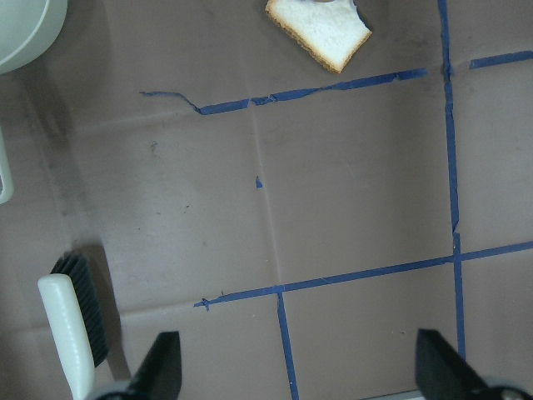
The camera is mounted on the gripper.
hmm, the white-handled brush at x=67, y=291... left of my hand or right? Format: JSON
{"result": "left"}
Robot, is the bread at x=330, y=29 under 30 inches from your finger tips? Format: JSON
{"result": true}
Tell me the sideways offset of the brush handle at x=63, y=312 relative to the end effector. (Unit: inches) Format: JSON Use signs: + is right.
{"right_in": -9.7}
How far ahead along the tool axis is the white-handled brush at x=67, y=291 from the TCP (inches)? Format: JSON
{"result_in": 10.7}
